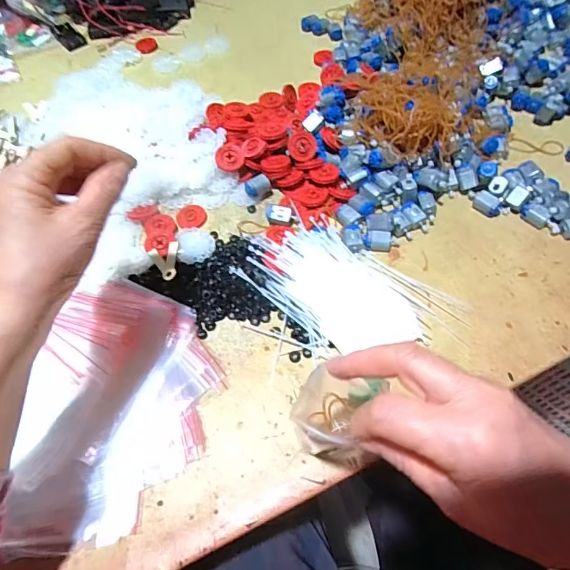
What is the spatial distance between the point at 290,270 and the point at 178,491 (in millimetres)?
208

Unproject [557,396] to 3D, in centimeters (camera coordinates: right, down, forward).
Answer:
(56.6, 23.2, 86.2)

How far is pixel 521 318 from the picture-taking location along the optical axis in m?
0.38

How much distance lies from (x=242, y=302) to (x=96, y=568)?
23.1cm

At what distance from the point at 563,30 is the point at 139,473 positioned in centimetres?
74.9

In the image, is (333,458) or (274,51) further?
(274,51)

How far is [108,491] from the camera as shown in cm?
32.0

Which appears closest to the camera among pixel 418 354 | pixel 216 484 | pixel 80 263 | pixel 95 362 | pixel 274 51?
pixel 418 354

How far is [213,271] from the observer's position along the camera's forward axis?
40.9 cm

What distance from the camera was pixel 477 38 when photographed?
564 mm

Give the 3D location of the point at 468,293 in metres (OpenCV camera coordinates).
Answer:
(0.175, 0.008, 0.396)

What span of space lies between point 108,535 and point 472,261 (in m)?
0.40

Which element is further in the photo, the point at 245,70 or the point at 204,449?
the point at 245,70

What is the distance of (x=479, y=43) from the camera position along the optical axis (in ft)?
1.84

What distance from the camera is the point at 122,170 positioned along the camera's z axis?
0.29m

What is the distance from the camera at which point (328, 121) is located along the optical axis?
0.50 meters

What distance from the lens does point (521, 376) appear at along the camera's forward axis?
0.35 meters

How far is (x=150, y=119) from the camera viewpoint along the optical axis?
513 millimetres

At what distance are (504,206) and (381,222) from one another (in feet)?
0.46

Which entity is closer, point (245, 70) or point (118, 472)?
point (118, 472)

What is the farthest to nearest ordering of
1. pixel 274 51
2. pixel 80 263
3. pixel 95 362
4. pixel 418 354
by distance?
pixel 274 51 > pixel 95 362 > pixel 80 263 > pixel 418 354

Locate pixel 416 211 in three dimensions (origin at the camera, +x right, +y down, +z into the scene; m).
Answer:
(0.138, -0.077, 0.435)

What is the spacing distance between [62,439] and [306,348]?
212 millimetres
